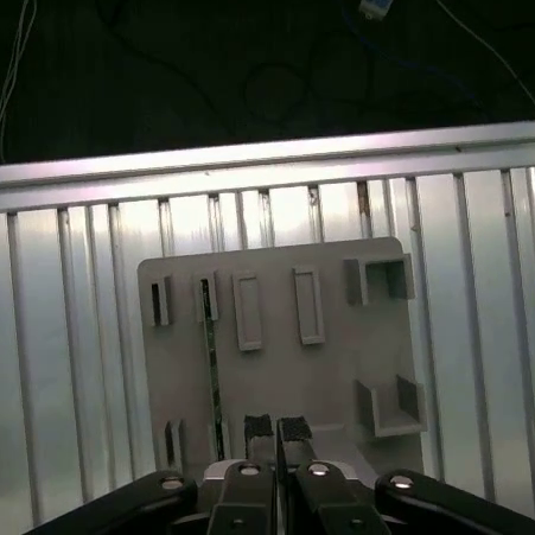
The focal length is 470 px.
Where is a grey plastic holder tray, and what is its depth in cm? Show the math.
Pixel: (311, 324)
Edges: (148, 376), (410, 352)
Size in pixels = √((410 − 148)² + (376 − 352)²) = 263 px
Physical size ≈ 20.4 cm
Distance from the camera = focal length × physical size / size in pixels = 470 × 20.4 / 263 = 36.5 cm
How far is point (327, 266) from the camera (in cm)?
36.6
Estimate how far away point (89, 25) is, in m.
1.20
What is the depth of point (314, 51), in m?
1.21
